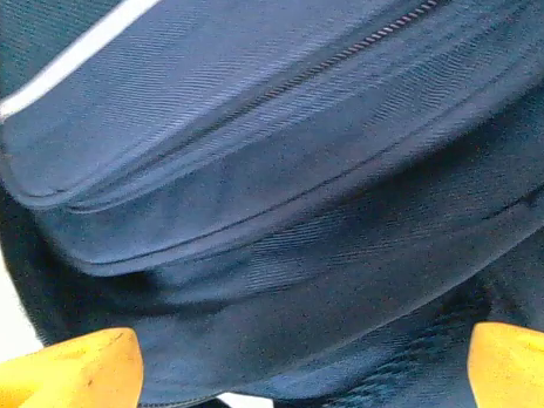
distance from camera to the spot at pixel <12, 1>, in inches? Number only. 8.2
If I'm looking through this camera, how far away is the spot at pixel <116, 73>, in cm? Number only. 15.6
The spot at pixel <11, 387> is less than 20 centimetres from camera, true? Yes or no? yes
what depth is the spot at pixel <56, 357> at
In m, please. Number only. 0.081
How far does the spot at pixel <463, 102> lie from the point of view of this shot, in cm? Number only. 10.0
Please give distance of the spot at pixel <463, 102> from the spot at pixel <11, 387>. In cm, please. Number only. 10.1
